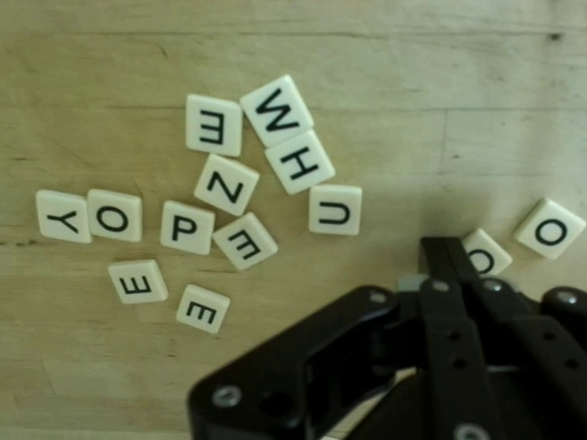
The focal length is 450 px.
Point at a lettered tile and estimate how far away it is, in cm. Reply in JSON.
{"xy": [61, 206], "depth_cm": 16.7}
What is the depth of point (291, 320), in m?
0.193
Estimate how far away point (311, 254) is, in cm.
17.8
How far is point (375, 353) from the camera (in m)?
0.122
